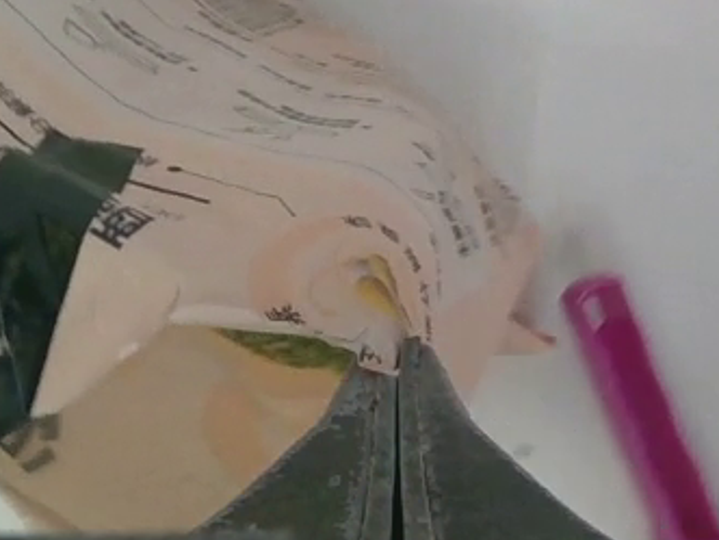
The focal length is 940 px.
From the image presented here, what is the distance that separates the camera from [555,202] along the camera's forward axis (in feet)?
1.27

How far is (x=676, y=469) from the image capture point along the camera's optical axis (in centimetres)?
35.3

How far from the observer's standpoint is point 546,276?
1.247ft

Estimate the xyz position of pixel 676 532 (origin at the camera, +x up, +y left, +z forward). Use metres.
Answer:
(-0.101, -0.122, 0.354)

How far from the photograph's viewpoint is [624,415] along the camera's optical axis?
0.36 m

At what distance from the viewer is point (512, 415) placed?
1.211ft

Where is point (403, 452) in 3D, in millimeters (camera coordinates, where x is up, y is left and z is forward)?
(-19, -5, 100)

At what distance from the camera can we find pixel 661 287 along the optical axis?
0.39m

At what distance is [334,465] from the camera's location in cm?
9.5

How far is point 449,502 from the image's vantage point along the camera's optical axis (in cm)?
8.5

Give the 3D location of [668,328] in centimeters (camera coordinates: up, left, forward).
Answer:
(-2.4, -13.0, 38.6)

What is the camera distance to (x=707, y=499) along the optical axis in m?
0.35
